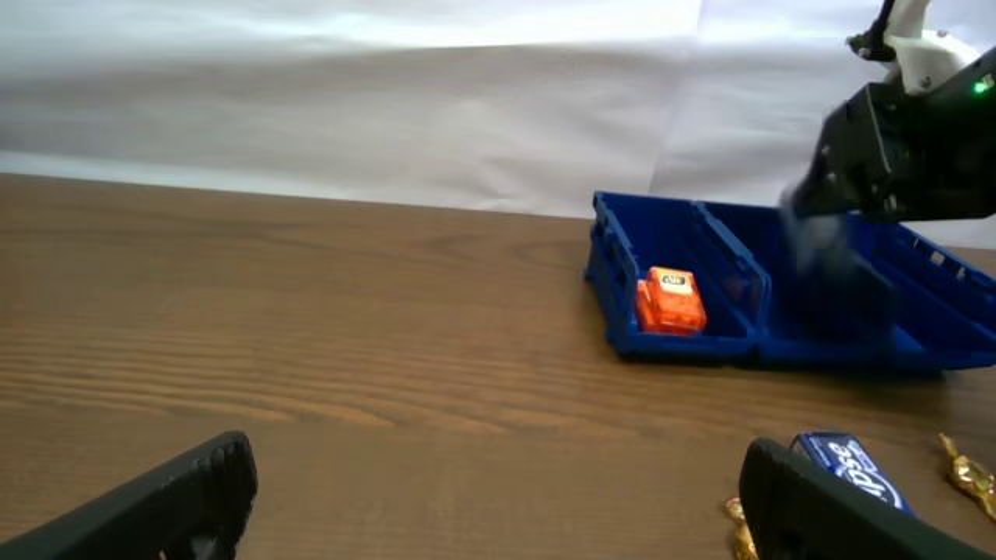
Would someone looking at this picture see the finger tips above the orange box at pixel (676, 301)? No.
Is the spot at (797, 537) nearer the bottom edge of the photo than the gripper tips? Yes.
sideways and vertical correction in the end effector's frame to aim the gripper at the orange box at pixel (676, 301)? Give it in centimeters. You'd move 12.9 centimeters to the right and 11.5 centimeters down.
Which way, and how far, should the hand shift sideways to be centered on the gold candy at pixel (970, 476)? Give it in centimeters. It's 28.8 centimeters to the right.
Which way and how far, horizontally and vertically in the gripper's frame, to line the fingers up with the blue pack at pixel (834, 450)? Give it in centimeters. The sideways and vertical offset from the gripper's axis to the blue pack at pixel (834, 450) is 19.8 centimeters to the right and 15.0 centimeters down.
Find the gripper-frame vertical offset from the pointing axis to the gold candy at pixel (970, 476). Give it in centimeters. It's 17.2 centimeters down.
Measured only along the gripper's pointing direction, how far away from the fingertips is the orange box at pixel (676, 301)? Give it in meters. 0.282 meters more.
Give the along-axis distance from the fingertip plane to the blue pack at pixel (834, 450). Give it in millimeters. 165 millimeters ahead.
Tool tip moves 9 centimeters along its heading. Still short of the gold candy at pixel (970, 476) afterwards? Yes.
